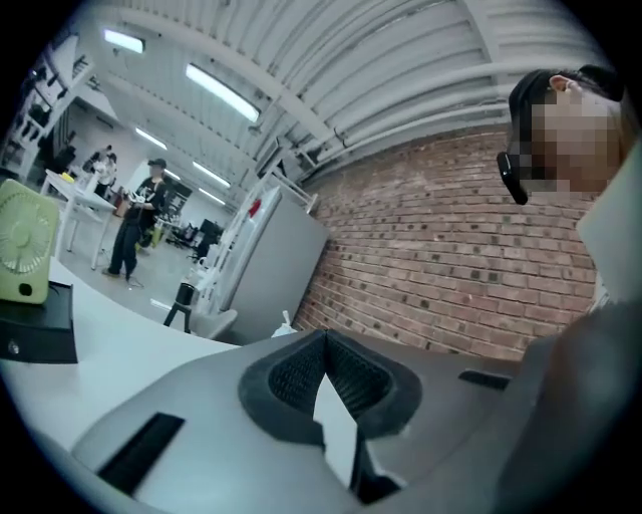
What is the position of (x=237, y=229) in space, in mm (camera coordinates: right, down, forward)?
(-774, -229, 1256)

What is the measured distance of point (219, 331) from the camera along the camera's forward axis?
0.44 meters

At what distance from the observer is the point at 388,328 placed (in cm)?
67.8

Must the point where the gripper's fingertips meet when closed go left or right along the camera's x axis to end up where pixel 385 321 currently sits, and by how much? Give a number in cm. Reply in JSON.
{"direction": "right", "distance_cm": 31.2}

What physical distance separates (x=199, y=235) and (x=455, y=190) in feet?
17.38

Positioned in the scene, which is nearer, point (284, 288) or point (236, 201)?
point (284, 288)

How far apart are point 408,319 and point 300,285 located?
2.466 feet

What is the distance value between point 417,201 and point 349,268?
0.64 meters

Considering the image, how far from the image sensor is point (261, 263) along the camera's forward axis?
90.6cm

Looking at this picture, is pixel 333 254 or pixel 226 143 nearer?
pixel 333 254

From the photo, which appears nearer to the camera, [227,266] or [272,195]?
[272,195]

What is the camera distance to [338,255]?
116.0 cm

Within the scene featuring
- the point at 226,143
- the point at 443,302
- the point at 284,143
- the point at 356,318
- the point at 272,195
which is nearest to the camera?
the point at 443,302

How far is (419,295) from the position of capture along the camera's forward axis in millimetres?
644

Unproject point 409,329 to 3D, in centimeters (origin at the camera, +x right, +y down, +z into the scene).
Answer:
(40.3, 34.9, 60.6)

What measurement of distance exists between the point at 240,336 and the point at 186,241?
435.0 centimetres

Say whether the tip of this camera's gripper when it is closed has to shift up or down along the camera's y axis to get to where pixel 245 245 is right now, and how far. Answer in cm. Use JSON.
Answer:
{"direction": "up", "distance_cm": 10.9}

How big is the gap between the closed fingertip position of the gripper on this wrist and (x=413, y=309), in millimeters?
707

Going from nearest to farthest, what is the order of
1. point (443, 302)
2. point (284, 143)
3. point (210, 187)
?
point (443, 302) < point (284, 143) < point (210, 187)

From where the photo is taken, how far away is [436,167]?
32.59 inches

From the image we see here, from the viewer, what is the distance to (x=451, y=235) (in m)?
0.63

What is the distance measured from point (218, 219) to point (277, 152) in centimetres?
294.9

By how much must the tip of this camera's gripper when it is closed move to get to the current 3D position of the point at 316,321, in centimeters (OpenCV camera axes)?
(-5.4, 42.3, 91.3)

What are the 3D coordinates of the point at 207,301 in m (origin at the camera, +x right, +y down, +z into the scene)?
(-1.052, 0.428, 1.151)

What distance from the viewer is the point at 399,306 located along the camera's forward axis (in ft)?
2.27

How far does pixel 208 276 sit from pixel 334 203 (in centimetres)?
144.9

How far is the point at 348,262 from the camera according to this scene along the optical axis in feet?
3.47
